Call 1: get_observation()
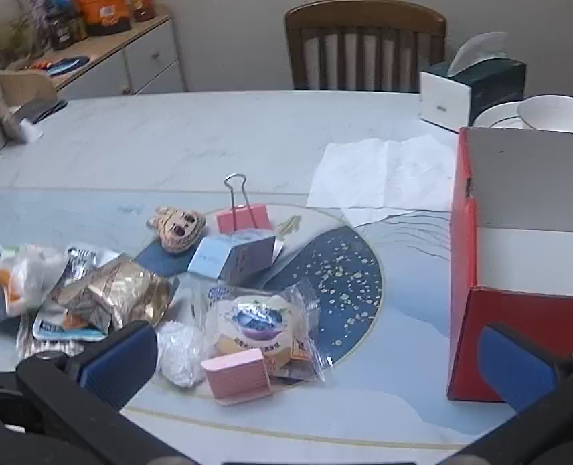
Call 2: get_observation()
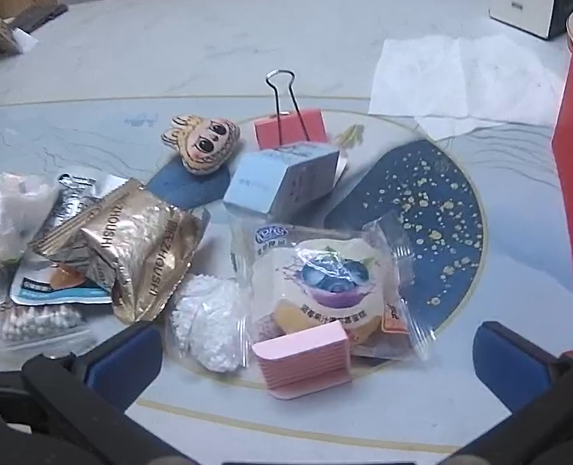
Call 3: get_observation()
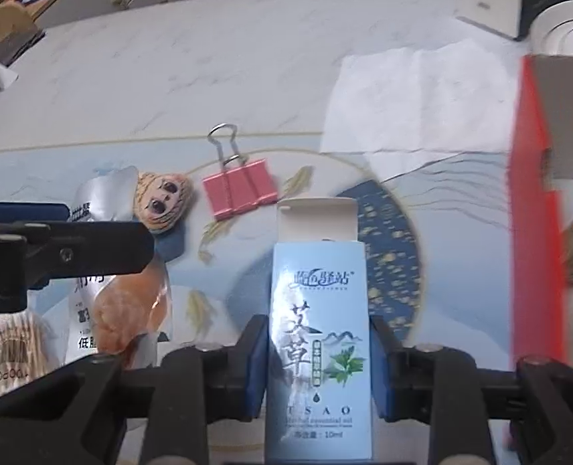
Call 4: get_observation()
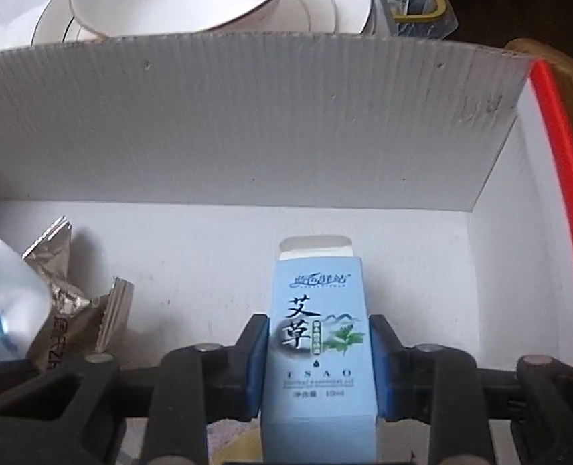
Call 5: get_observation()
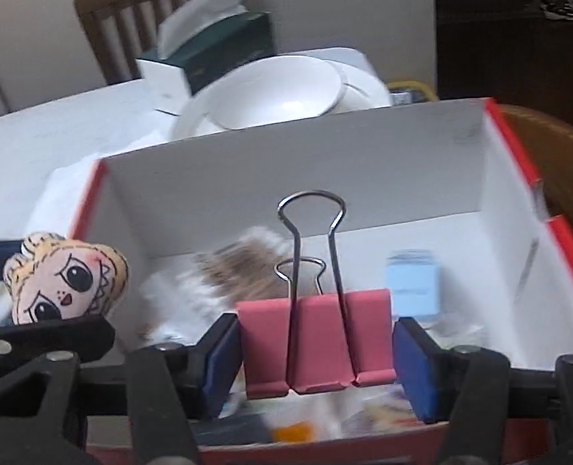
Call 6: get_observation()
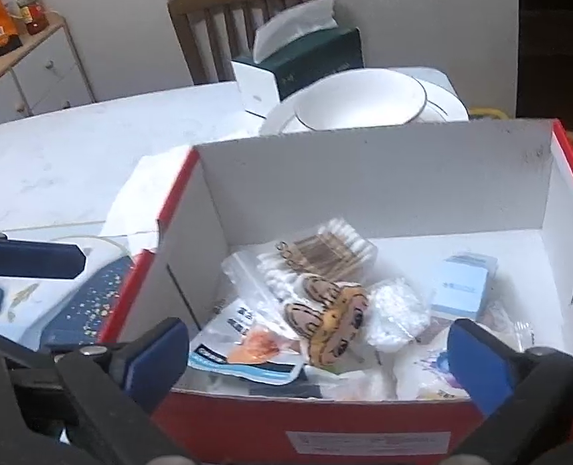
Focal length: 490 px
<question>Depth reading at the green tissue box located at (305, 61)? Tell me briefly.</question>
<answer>It's 56.7 cm away.</answer>
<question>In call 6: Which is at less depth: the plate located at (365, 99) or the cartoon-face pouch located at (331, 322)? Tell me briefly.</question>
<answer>Looks like the cartoon-face pouch.</answer>
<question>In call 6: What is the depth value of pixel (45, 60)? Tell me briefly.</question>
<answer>Around 124.6 cm.</answer>
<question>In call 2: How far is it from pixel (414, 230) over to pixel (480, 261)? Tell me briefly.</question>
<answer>My estimate is 4.8 cm.</answer>
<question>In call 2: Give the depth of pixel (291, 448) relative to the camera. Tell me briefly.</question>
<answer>Roughly 22.6 cm.</answer>
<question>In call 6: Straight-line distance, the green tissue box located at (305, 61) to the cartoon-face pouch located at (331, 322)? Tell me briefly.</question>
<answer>Somewhere around 39.2 cm.</answer>
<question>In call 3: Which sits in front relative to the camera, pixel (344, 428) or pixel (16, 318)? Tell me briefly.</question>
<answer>Going with pixel (344, 428).</answer>
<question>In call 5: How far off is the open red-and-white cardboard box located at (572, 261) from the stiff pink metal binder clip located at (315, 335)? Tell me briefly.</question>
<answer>Somewhere around 14.9 cm.</answer>
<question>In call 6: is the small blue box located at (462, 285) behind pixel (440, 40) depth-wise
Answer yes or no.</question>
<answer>no</answer>
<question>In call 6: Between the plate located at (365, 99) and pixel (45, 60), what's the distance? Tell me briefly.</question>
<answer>roughly 115.8 cm</answer>
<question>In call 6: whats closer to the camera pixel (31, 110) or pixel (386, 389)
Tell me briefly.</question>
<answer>Pixel (386, 389) is closer.</answer>
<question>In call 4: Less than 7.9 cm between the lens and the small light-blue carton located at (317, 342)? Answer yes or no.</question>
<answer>no</answer>
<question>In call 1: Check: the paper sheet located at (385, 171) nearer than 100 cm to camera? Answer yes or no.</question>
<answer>yes</answer>
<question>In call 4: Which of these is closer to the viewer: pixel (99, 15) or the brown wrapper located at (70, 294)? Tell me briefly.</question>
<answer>The brown wrapper located at (70, 294) sits closer.</answer>
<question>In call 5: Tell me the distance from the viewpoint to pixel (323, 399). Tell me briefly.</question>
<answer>About 26.2 cm from the camera.</answer>
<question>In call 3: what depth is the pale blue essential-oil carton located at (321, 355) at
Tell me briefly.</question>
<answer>It's about 13.2 cm away.</answer>
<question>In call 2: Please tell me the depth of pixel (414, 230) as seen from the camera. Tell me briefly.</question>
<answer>It's roughly 31.2 cm from the lens.</answer>
